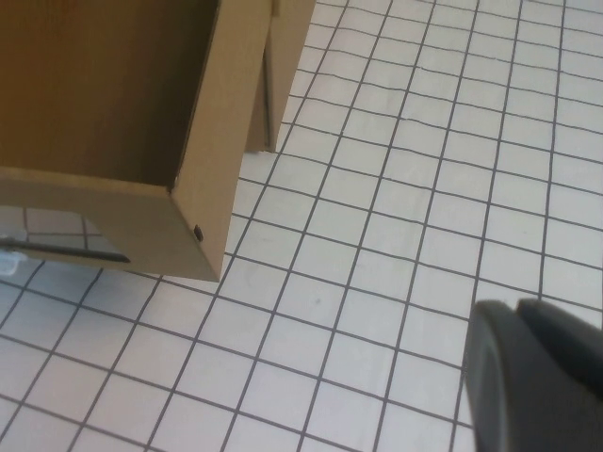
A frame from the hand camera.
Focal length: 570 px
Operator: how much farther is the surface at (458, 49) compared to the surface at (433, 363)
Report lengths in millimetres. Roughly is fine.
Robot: 207
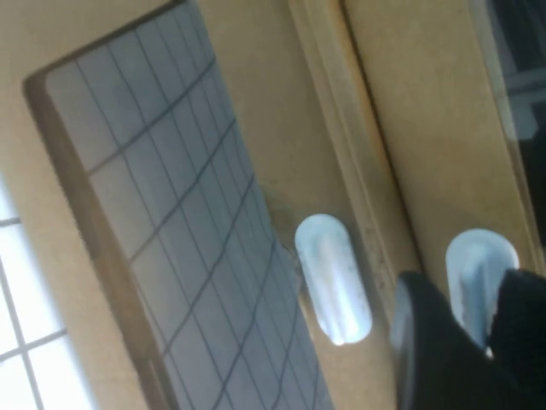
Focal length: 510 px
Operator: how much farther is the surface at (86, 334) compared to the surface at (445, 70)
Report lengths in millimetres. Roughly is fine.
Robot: 82
